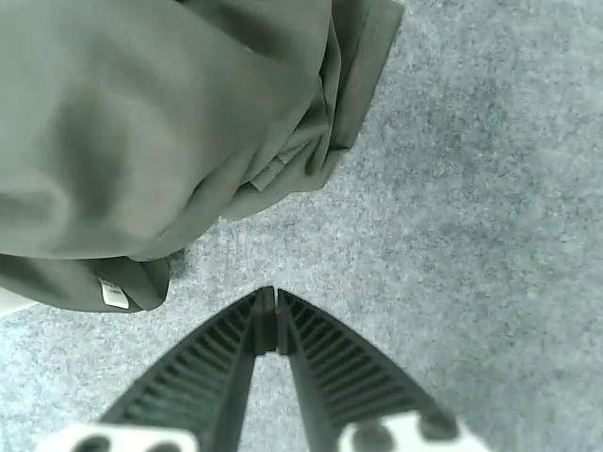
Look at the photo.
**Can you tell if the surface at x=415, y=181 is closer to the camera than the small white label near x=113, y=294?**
no

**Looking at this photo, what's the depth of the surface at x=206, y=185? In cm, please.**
17.5 centimeters

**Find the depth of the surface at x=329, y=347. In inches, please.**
4.0 inches

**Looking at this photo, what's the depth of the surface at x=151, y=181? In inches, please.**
5.5 inches

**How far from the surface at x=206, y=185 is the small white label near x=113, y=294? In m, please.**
0.068 meters

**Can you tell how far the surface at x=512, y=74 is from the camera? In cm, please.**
23.7 centimeters

